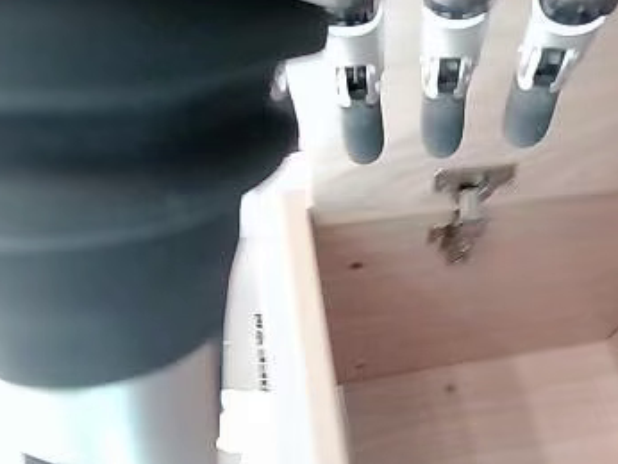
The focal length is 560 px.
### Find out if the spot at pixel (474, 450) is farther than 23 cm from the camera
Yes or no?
yes

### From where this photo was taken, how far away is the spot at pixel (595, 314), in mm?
496 mm

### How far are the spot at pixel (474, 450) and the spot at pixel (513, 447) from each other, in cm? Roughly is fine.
4 cm

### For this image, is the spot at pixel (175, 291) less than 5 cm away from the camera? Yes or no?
no

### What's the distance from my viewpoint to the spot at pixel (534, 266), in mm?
407 mm

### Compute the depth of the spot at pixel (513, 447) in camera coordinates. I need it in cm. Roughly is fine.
49 cm

